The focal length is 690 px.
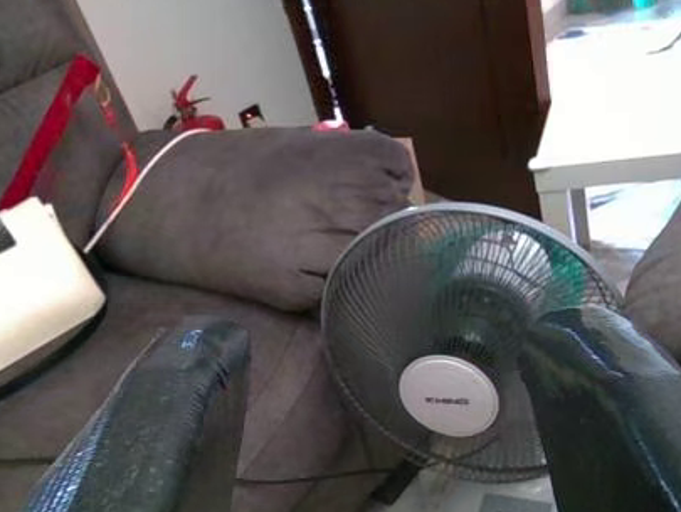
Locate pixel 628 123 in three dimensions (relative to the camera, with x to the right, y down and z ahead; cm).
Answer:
(51.1, -23.5, 122.8)

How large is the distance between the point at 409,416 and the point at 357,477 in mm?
259

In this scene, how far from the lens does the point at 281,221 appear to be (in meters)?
0.848

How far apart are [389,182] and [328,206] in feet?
0.301

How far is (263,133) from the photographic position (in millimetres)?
1008

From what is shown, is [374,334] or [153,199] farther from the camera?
[153,199]

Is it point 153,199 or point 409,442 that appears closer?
point 409,442

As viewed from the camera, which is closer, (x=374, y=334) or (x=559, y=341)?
(x=559, y=341)

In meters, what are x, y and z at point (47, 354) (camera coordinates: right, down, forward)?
(-0.380, 0.127, 0.874)

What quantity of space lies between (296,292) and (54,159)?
19.16 inches

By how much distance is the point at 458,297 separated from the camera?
0.688 metres

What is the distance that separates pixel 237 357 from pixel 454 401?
0.623 m

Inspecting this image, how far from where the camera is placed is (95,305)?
0.944 meters

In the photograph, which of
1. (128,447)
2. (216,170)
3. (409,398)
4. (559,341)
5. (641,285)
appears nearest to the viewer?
(128,447)

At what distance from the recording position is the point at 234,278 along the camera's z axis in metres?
0.876

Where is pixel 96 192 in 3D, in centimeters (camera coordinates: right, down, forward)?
(-39.8, -10.2, 111.6)

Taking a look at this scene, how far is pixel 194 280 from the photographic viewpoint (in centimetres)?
93.9

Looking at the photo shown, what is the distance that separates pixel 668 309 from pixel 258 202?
1.731ft

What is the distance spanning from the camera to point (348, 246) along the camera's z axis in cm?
74.5

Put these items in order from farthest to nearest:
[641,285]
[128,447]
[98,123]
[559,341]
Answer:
[98,123], [641,285], [559,341], [128,447]

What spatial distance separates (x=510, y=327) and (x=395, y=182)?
0.278 m

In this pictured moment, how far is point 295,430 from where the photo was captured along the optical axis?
0.799 meters

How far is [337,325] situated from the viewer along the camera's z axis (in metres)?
0.765
